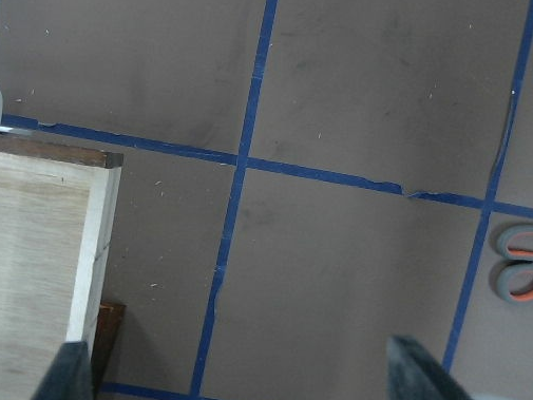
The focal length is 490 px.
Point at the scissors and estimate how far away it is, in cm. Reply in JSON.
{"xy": [507, 293], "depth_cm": 47.1}
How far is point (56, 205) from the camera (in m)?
0.331
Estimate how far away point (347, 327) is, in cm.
47.7
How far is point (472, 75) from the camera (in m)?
0.451
